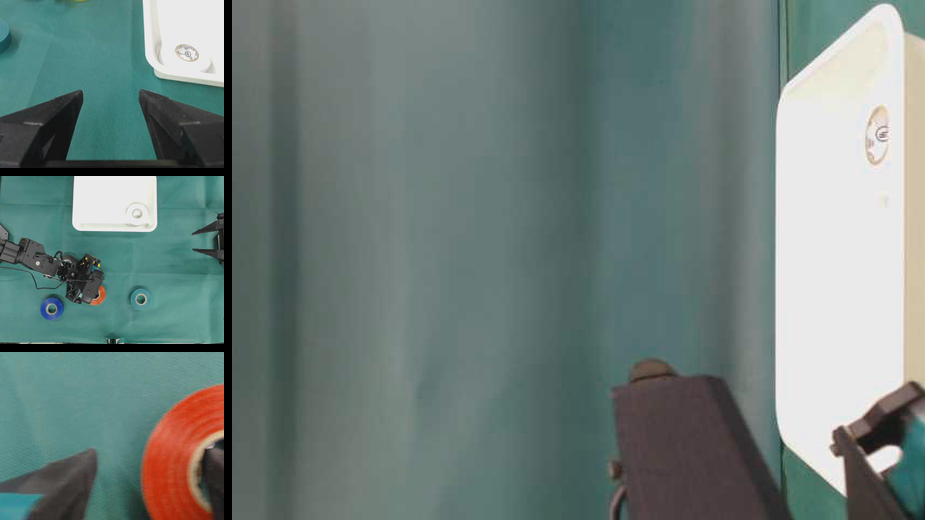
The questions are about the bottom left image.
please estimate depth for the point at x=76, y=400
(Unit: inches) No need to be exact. approximately 7 inches
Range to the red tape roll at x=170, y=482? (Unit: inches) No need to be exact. approximately 6 inches
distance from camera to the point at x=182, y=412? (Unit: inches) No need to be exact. approximately 6 inches
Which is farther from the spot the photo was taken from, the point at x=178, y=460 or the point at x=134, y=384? the point at x=134, y=384
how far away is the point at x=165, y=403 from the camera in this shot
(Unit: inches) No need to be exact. approximately 7 inches
